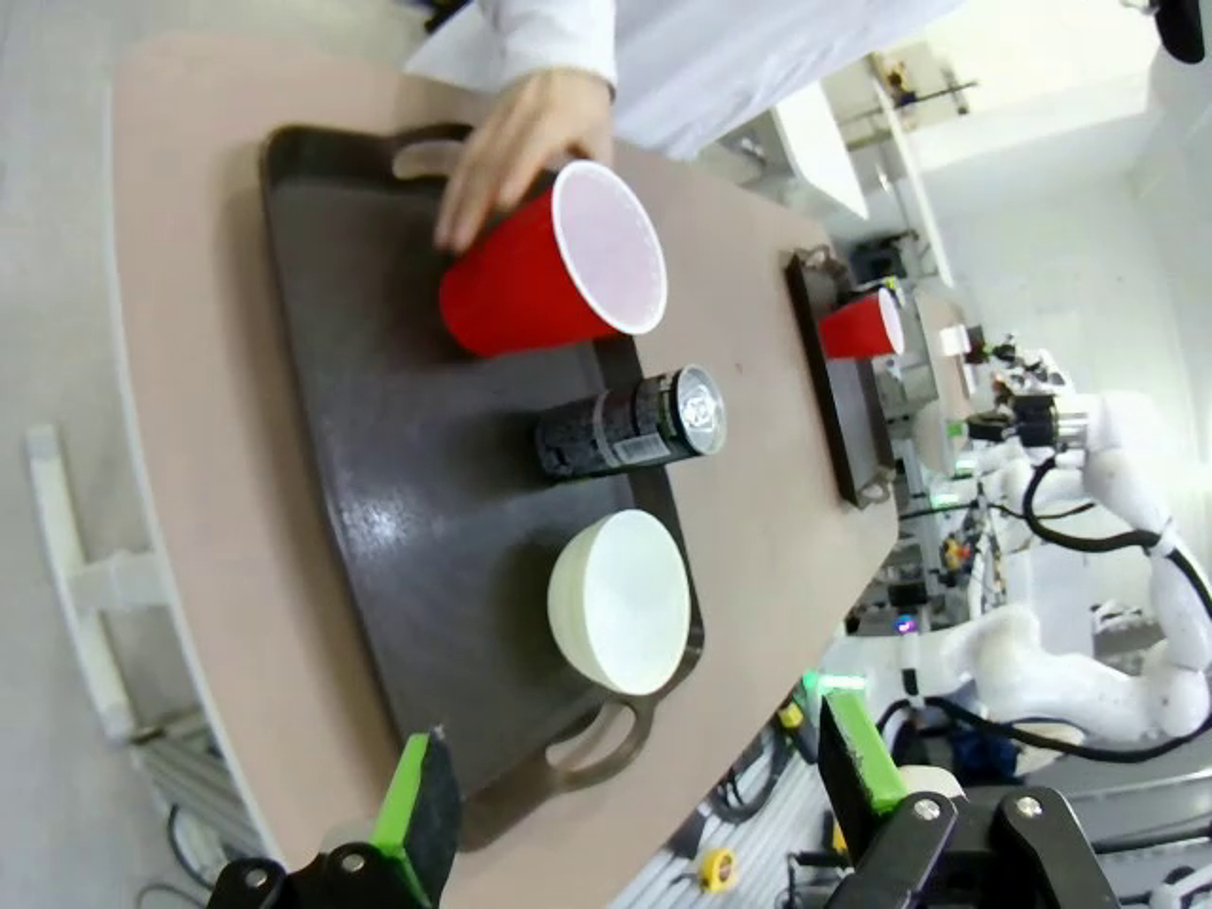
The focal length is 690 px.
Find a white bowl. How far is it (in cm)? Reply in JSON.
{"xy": [620, 588], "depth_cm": 40.4}
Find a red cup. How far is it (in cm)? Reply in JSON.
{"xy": [570, 269], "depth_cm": 32.0}
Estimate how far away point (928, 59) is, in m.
3.501
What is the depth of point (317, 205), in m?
0.328
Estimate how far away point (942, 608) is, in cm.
242.7
